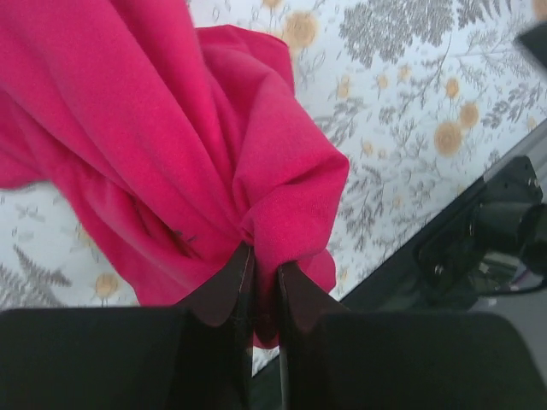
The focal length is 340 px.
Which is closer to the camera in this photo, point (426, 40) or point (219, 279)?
point (219, 279)

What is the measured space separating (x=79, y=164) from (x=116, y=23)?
9.5 centimetres

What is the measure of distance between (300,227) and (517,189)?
0.414 m

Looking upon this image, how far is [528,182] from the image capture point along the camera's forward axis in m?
0.411

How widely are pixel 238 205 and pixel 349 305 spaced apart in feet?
0.814

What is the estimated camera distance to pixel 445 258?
0.381 metres

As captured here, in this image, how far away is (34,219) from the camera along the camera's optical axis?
249mm

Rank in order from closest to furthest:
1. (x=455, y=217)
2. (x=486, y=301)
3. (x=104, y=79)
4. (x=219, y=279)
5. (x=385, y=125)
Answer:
(x=219, y=279)
(x=104, y=79)
(x=385, y=125)
(x=455, y=217)
(x=486, y=301)

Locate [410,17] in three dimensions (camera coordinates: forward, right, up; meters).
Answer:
(0.340, 0.148, 0.196)

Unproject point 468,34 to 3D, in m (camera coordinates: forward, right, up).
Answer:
(0.367, 0.224, 0.192)

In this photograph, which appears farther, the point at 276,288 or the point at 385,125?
the point at 385,125

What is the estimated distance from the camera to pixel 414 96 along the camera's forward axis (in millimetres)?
351

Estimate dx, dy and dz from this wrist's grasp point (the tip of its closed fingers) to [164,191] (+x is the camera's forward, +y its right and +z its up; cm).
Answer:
(2.6, -5.2, 2.7)

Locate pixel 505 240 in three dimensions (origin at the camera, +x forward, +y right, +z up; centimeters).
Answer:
(34.6, 24.9, -3.4)

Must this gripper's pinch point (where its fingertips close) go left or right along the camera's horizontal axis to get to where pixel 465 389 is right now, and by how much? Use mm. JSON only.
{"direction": "right", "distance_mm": 18}

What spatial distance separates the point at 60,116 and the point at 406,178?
0.317 metres

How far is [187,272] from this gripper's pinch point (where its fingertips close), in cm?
5.7

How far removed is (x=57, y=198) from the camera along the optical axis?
0.830 ft

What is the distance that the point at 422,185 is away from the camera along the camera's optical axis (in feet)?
1.201

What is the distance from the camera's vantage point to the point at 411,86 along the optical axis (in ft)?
1.144

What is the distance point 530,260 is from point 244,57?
1.031 ft

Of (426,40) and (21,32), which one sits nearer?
(21,32)

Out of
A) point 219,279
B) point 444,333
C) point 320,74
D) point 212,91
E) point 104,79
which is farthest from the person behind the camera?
point 320,74

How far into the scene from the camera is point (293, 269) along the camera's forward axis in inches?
4.18

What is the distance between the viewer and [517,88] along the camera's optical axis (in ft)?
1.309

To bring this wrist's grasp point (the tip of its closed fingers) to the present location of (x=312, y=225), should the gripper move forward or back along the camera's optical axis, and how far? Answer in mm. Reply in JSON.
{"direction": "back", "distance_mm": 27}

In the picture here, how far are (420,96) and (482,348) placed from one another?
0.377m
